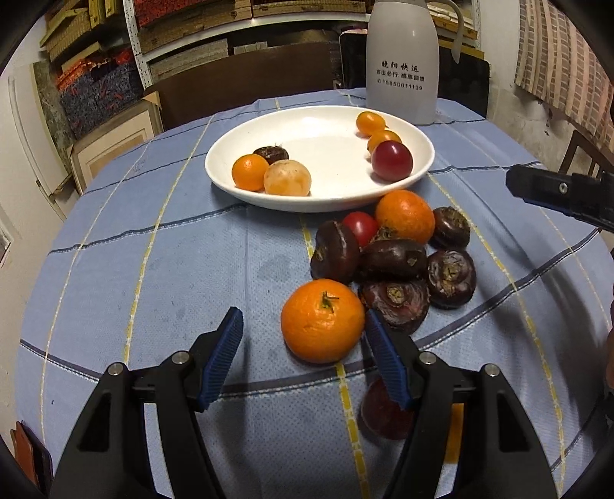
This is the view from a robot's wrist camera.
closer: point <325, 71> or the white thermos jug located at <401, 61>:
The white thermos jug located at <401, 61>.
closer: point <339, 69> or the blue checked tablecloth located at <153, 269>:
The blue checked tablecloth located at <153, 269>.
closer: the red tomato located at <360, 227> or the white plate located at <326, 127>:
The red tomato.
